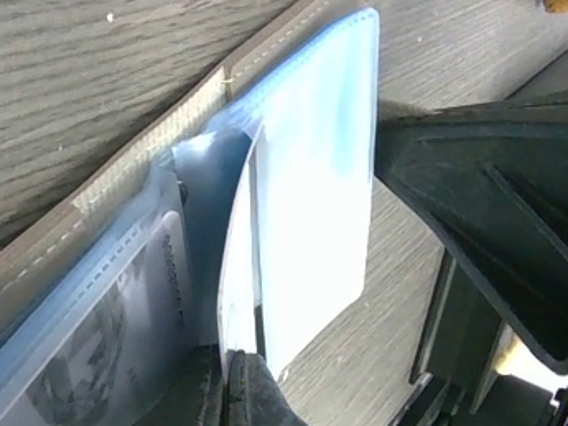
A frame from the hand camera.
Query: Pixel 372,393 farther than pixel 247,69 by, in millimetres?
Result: 194
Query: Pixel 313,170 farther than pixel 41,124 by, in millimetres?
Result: 73
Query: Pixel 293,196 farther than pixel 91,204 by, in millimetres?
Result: 56
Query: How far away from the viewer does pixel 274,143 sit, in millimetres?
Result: 159
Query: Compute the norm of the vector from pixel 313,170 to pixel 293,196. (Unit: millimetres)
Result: 9
